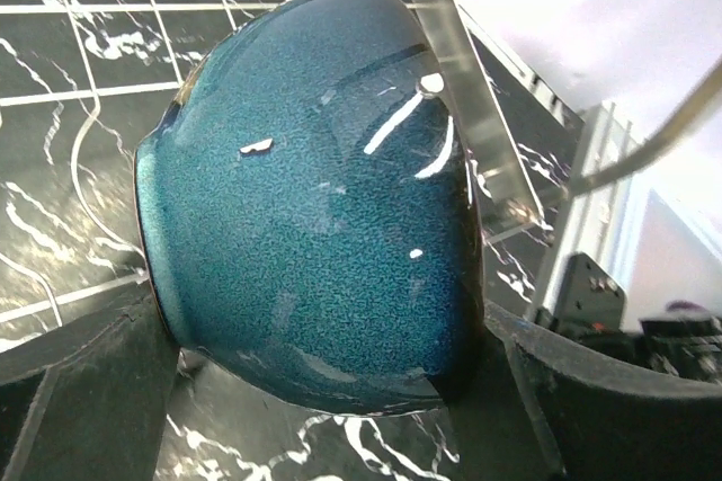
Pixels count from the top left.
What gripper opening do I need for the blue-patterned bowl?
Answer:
Best guess: 6.7 cm.
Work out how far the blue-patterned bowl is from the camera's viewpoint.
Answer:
Approximately 9.0 cm.
